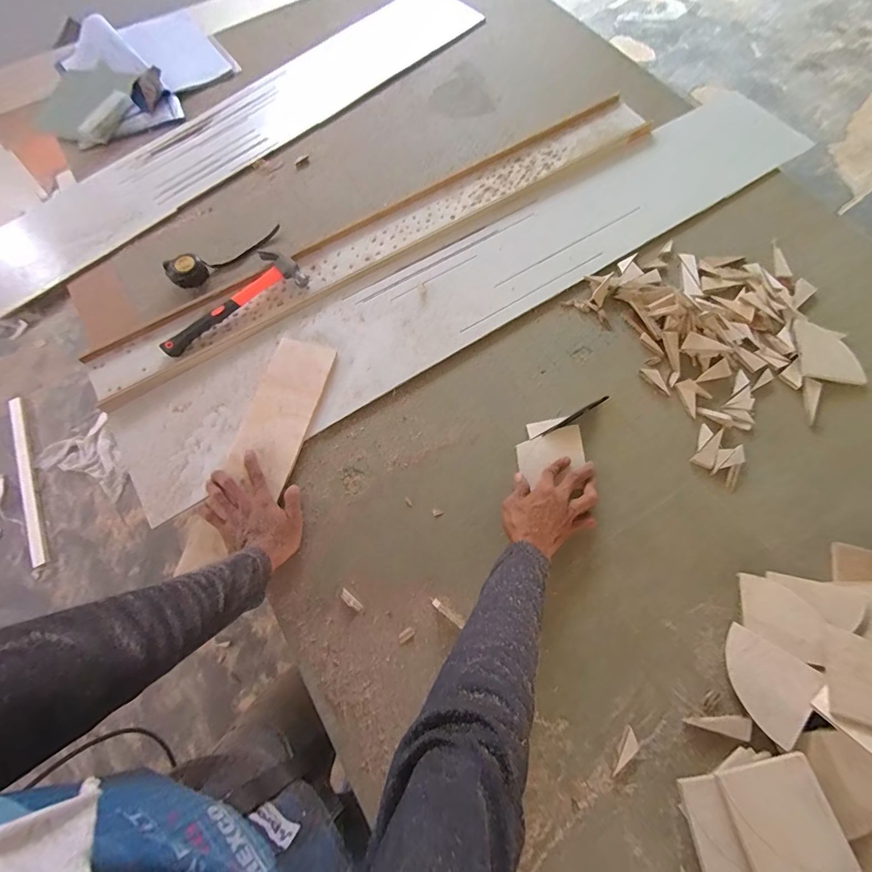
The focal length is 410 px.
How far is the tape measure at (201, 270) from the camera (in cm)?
77.3
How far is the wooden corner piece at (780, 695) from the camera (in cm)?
50.9
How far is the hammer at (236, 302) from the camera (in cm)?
73.1
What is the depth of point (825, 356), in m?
0.669
